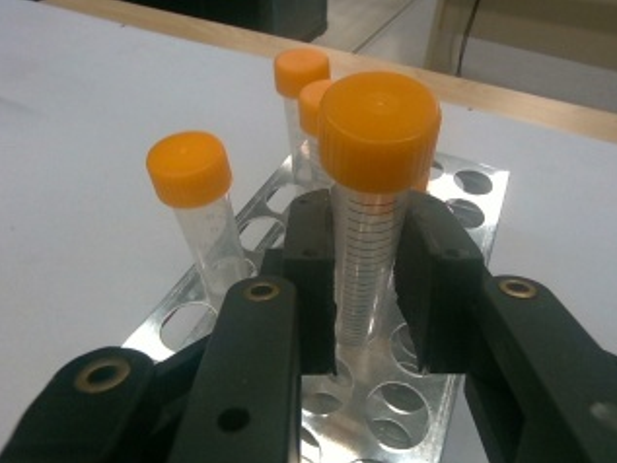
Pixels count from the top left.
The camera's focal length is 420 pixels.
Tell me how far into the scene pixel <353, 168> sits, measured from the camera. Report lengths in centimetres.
6.2

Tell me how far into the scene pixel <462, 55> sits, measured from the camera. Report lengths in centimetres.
141.0

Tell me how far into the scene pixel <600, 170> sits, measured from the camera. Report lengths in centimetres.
31.5

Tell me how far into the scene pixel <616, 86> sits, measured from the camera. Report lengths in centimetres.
184.3

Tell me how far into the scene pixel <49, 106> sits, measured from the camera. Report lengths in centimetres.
37.0

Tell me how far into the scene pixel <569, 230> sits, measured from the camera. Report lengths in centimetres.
27.1

